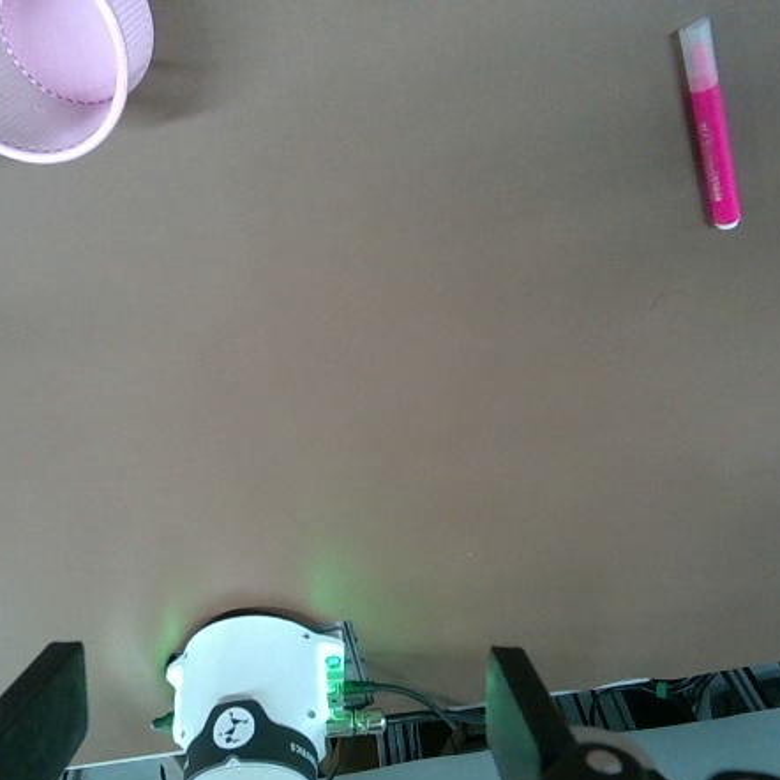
Query: Is the separation between the pale pink cup and the tool tip below 6 inches? (Y/N)
Result: N
